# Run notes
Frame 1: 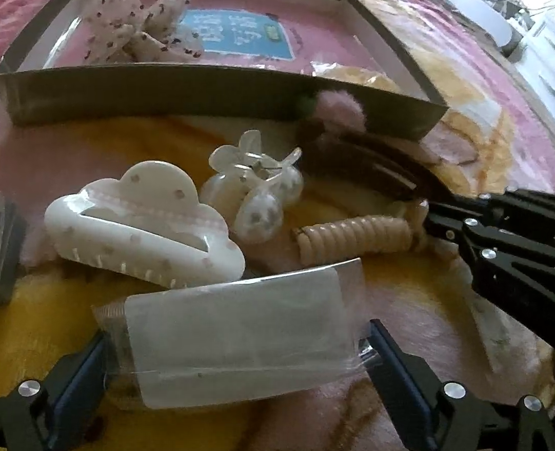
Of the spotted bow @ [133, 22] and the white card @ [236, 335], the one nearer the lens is the white card.
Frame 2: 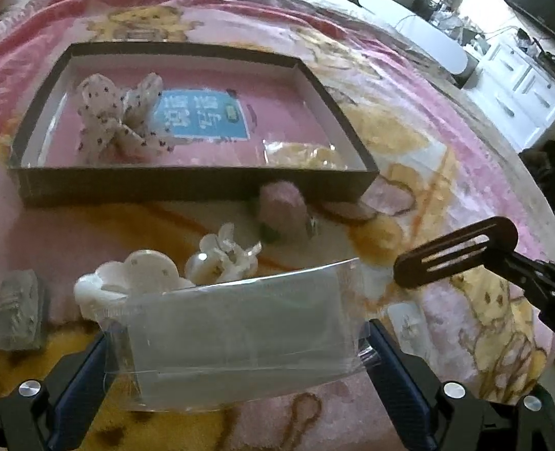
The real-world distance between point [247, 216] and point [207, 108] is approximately 14.1 cm.
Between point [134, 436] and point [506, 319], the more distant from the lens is point [506, 319].
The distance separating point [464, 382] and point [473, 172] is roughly 39.0 cm.
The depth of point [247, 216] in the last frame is 24.2 cm.
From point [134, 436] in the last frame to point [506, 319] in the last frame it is 37.2 cm.
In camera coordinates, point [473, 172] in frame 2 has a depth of 47.7 cm.
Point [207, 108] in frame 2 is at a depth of 30.6 cm.
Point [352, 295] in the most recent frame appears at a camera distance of 10.1 cm.
